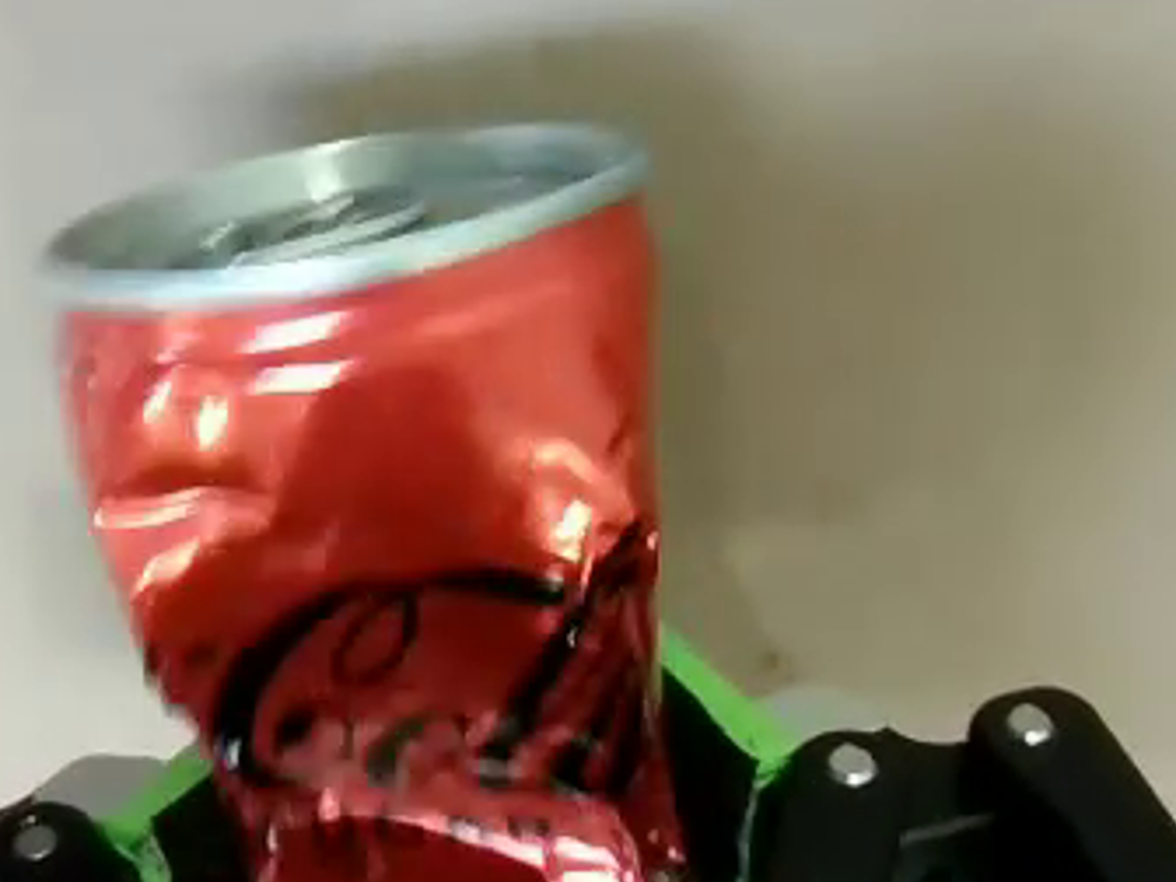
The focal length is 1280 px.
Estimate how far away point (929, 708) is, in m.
0.154
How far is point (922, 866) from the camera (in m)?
0.103
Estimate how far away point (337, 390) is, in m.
0.104
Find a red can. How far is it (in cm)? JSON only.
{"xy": [358, 362], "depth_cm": 10.3}
